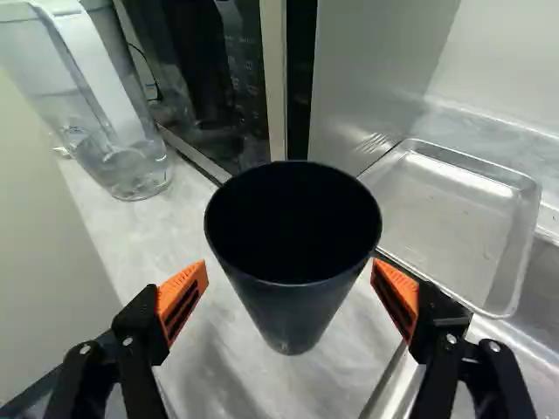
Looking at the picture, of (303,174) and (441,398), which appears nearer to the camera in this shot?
(441,398)

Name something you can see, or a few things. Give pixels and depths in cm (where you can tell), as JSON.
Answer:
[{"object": "pitcher", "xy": [92, 92]}, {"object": "metal tray", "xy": [455, 230], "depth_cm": 30.3}, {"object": "counter", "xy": [109, 236], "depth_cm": 31.0}, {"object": "dark cup", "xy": [294, 309], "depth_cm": 9.8}]

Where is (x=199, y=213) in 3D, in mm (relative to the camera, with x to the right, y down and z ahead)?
(-142, -8, 338)

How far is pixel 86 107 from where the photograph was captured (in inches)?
9.14

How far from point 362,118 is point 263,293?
250 mm

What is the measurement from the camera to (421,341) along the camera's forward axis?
4.50 inches

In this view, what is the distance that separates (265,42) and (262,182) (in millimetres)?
94

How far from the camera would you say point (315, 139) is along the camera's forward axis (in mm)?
205

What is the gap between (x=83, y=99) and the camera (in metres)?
0.226

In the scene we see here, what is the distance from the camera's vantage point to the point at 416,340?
0.385 feet

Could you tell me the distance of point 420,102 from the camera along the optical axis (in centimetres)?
39.1

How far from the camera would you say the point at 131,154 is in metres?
0.309

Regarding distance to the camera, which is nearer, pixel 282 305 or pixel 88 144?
pixel 282 305

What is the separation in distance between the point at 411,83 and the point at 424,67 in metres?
0.040

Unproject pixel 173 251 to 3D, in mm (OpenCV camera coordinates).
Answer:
(-158, 46, 290)

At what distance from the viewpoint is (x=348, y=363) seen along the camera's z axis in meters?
0.197

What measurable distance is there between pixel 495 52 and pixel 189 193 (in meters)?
0.581
